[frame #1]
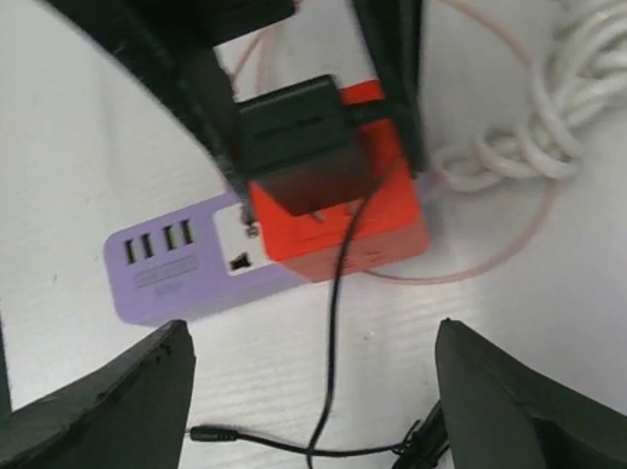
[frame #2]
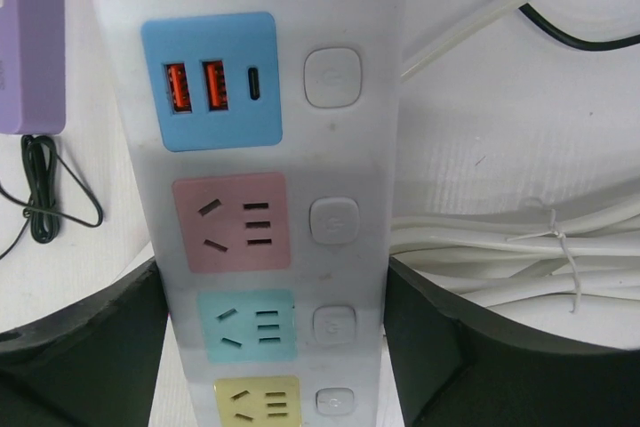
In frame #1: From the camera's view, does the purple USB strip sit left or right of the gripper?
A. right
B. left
B
